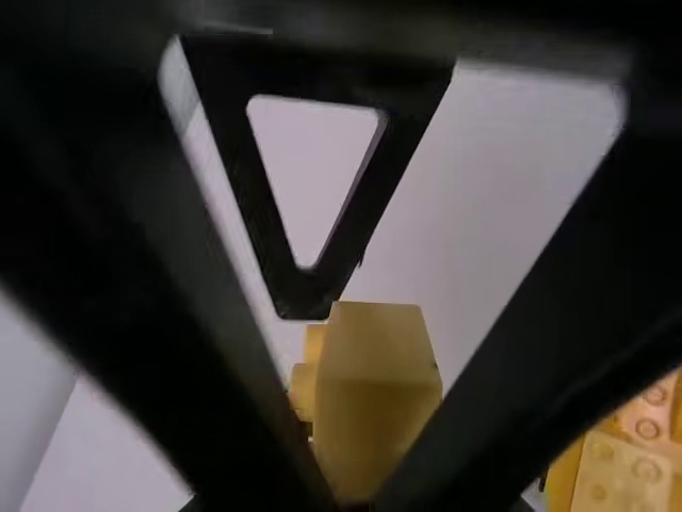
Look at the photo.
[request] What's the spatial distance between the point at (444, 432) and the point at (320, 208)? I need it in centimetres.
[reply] 30.3cm
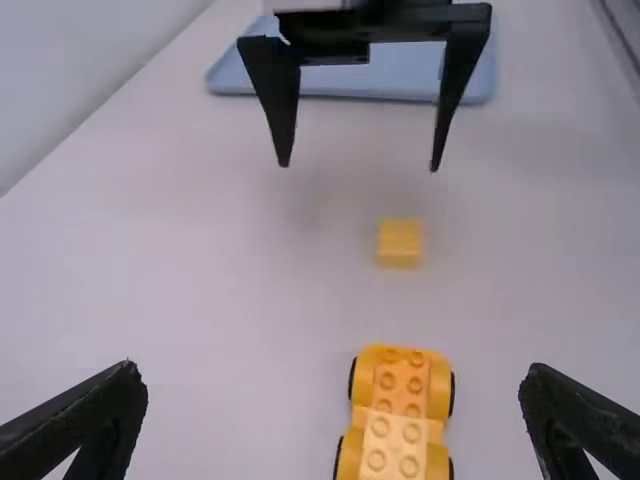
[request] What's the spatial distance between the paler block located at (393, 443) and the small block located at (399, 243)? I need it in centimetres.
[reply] 14.9cm
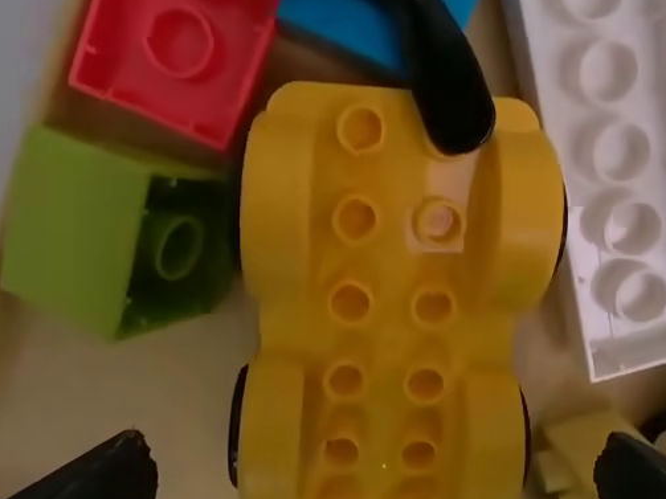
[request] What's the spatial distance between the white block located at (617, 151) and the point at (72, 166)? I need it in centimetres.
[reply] 10.8cm
